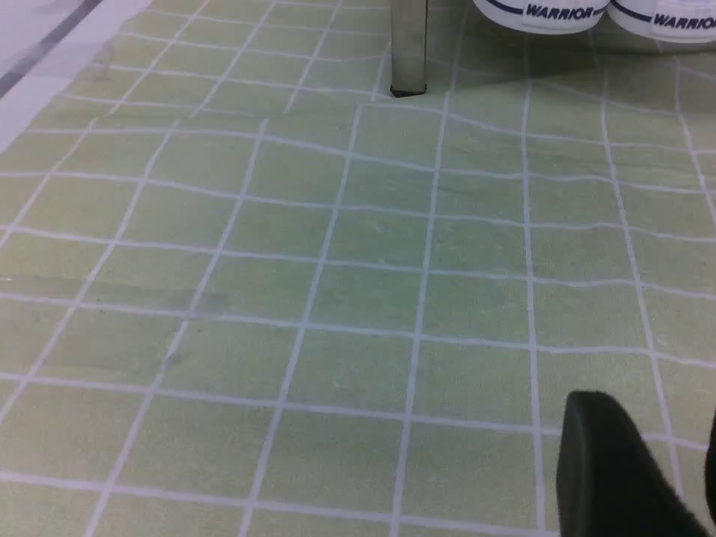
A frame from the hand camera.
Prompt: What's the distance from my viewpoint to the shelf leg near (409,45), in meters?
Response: The shelf leg near (409,45) sits about 0.393 m away.

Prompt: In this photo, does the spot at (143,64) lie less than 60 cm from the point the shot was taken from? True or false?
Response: true

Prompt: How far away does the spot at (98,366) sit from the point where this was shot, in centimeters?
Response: Estimated at 27.3 cm.

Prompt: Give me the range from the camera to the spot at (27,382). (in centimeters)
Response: Roughly 26.8 cm.

